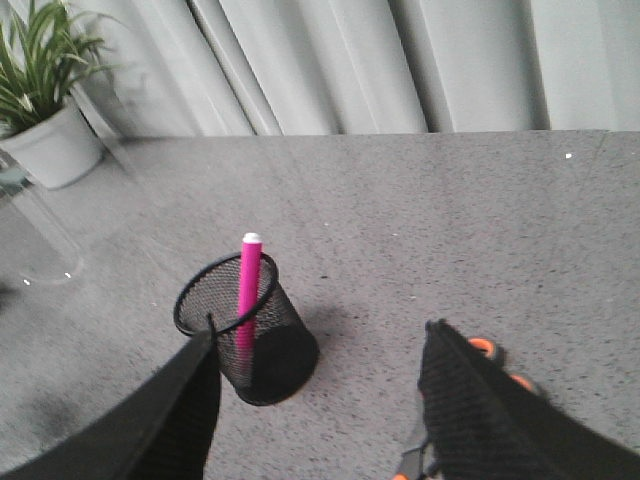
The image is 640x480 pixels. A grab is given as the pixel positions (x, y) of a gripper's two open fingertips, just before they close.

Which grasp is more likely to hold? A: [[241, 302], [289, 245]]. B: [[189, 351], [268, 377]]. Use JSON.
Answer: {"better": "A", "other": "slips"}

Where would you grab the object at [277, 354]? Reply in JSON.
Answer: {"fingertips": [[228, 294], [292, 276]]}

